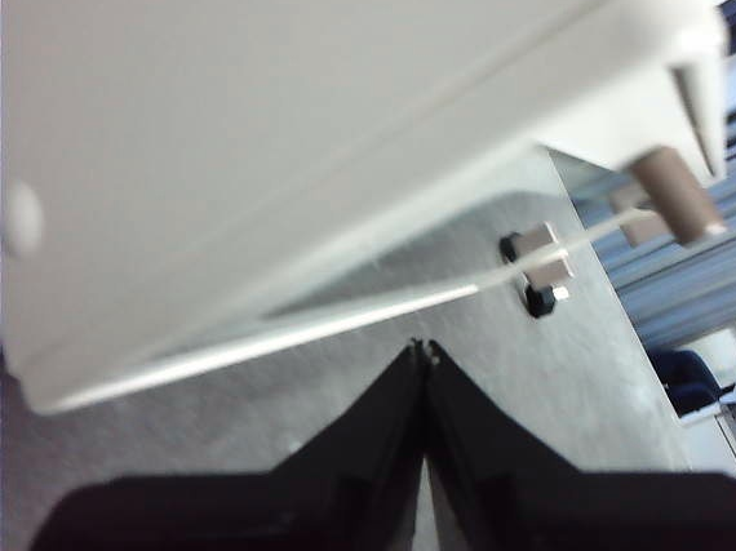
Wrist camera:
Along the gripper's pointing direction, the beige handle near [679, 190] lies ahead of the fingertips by 56mm.
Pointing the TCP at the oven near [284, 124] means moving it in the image up.
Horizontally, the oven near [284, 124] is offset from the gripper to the left.
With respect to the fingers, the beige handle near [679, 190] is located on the right.
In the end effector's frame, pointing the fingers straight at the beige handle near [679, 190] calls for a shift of 72mm right and 26mm up.
